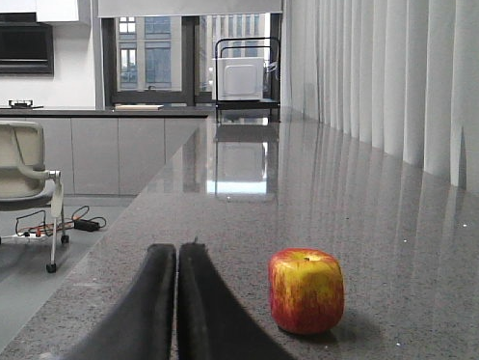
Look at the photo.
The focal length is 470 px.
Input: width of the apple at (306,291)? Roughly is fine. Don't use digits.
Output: Six centimetres
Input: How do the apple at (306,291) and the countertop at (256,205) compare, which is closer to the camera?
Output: The apple
